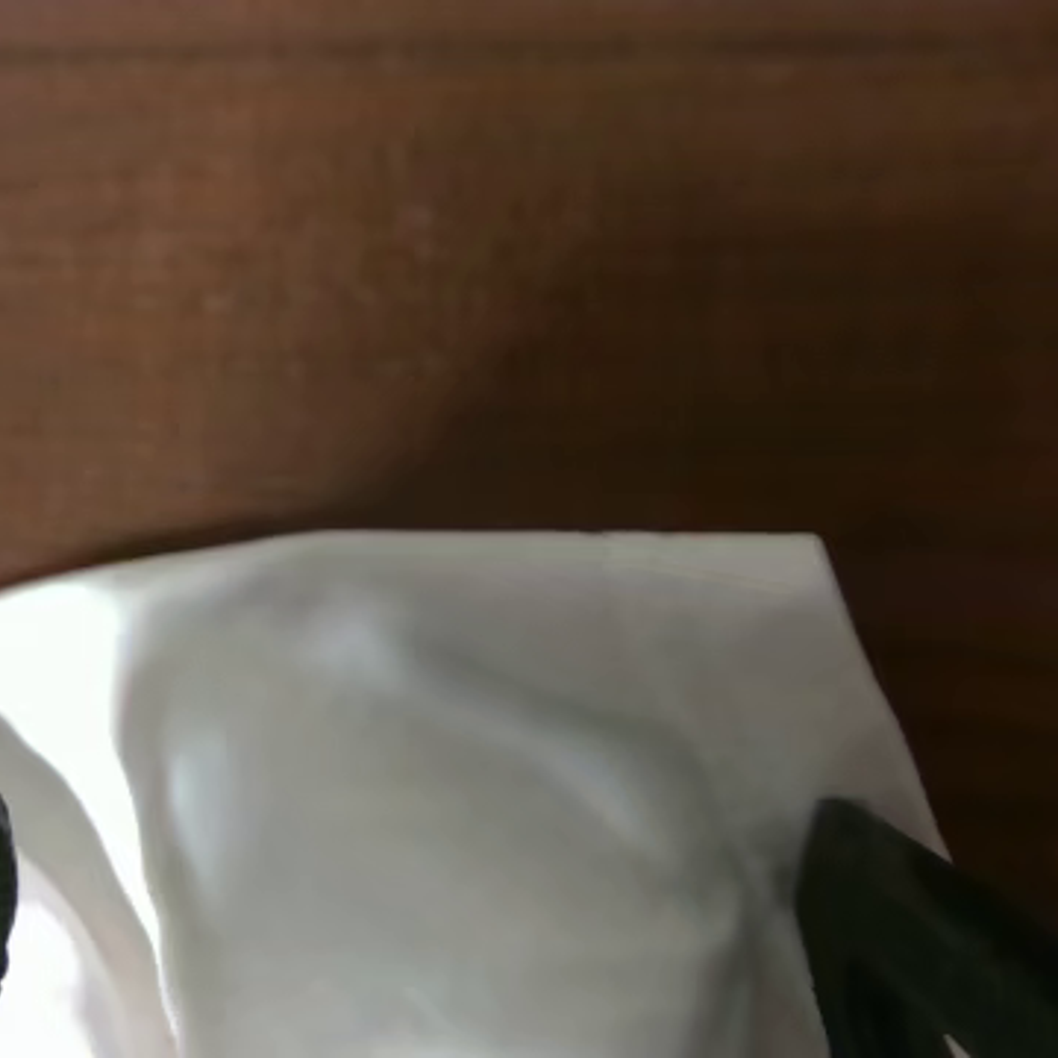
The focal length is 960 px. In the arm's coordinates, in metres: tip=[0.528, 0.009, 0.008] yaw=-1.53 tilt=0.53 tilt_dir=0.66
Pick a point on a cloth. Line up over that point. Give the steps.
Cloth: at (409, 774)
Where the gripper would land: (437, 839)
Offset right in the picture ≈ -0.004 m
Offset up in the picture ≈ 0.007 m
Picture right, in the arm's axes = (cos(yaw), sin(yaw)) = (cos(-1.53), sin(-1.53)) = (0.041, -0.999)
Picture up, in the arm's axes = (-sin(yaw), cos(yaw)) = (0.999, 0.041)
Move = offset right × picture right + offset up × picture up = -0.004 × (0.041, -0.999) + 0.007 × (0.999, 0.041) = (0.007, 0.004) m
Goal = tip + move = (0.528, 0.009) + (0.007, 0.004) = (0.535, 0.013) m
Length of the move = √(0.007² + 0.004²) = 0.008 m
Lined up to begin with (within 0.02 m)? 0.008 < 0.02, so yes
